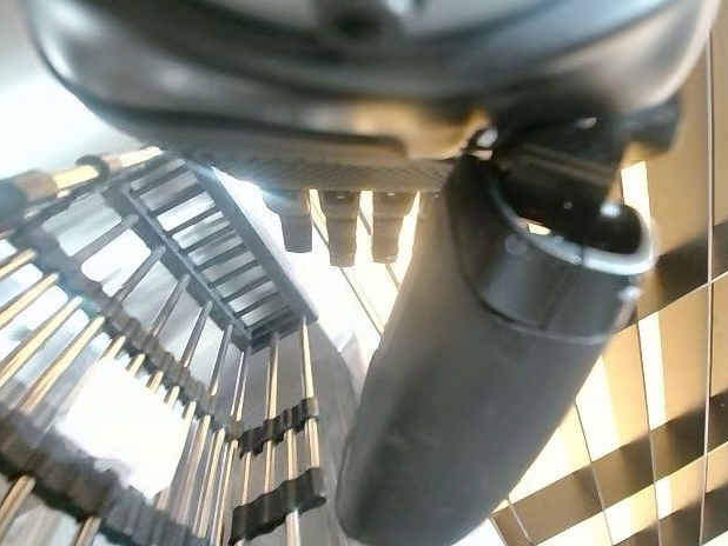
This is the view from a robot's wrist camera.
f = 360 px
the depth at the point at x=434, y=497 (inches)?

2.7

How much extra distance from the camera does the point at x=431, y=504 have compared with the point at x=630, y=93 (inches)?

0.8

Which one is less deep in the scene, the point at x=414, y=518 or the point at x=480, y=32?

point at x=480, y=32

